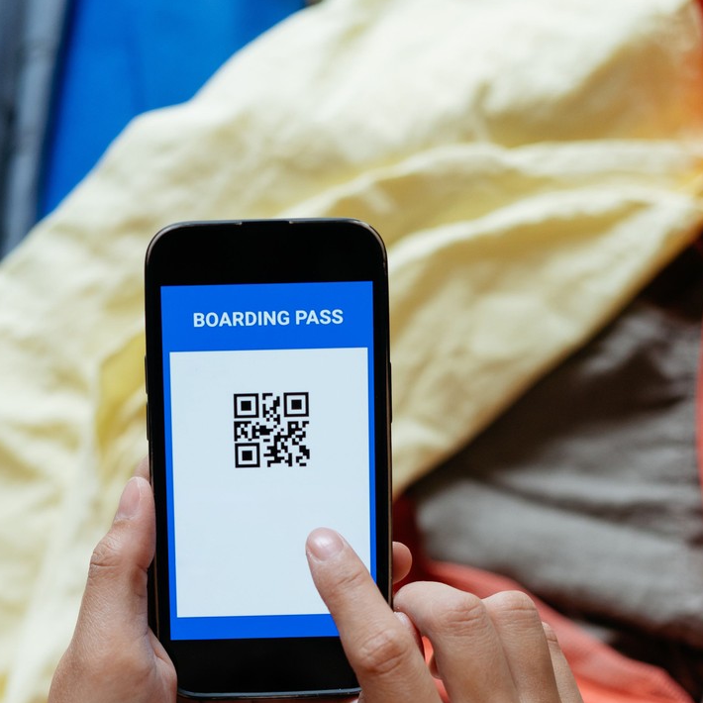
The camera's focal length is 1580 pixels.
Prompt: Estimate the camera's range to the black smartphone seen at (261,445).
Response: about 0.492 meters

Prompt: Guess how far the gray folded clothing seen at (596,474) is from the lens.
Response: about 0.645 meters

Prompt: Is the spot at pixel (15,407) at less than 0.4 meters from the camera? True or false?
Response: false

Prompt: Does the spot at pixel (90,66) sit beyond the 1.6 meters mark from the camera? True or false?
Response: false

Prompt: Say how much deeper the spot at pixel (604,537) sits than the spot at pixel (248,670).
Response: about 0.144 meters

